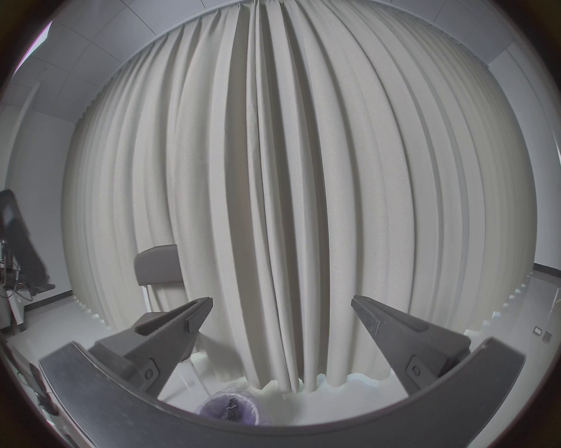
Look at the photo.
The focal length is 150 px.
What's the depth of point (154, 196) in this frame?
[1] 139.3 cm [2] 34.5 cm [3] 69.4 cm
[3]
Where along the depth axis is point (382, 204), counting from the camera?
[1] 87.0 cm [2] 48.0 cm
[2]
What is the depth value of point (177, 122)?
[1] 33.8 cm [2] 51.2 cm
[2]
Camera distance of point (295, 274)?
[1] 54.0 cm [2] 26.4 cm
[1]
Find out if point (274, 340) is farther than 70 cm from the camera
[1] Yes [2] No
[2]
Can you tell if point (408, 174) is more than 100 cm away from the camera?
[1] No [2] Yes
[1]
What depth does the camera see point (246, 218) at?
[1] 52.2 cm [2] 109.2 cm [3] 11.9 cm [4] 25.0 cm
[1]
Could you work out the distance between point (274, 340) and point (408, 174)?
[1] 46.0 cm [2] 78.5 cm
[2]
